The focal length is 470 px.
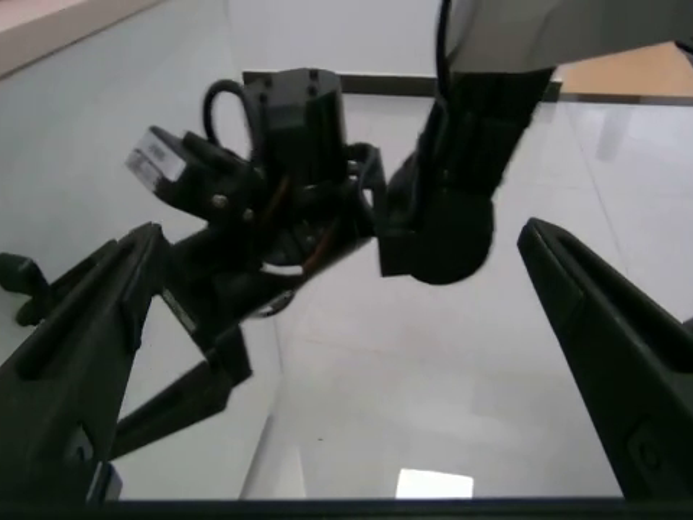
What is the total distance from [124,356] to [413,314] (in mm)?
1017

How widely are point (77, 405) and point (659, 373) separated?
0.100 metres

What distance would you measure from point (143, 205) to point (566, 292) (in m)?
0.392

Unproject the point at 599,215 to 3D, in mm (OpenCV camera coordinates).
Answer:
(701, -122, 1365)

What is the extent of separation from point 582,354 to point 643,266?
1.301m

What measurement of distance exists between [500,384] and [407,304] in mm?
266

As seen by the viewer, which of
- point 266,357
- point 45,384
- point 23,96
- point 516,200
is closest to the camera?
point 45,384

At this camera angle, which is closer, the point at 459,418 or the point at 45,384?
the point at 45,384

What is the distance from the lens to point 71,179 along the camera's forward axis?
33.1 cm

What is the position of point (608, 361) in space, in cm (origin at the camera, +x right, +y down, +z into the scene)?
(5.2, 2.0, 9.7)

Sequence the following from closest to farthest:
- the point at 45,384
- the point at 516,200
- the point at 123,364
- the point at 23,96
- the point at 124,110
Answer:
the point at 45,384 → the point at 123,364 → the point at 23,96 → the point at 124,110 → the point at 516,200

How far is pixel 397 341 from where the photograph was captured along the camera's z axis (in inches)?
40.79

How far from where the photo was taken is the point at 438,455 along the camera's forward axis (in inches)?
33.82

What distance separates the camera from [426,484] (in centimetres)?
81.9

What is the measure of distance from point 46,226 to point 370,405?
73.0cm

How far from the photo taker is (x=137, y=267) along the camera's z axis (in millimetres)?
106

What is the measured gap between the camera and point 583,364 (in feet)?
0.348

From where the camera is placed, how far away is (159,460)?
19.10 inches

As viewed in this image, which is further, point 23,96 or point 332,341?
point 332,341

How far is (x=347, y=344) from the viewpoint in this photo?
103.3 centimetres

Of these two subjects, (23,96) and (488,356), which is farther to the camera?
(488,356)

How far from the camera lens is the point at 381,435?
882 mm

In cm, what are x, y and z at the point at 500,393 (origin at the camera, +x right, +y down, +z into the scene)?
(30.1, 26.3, 95.1)
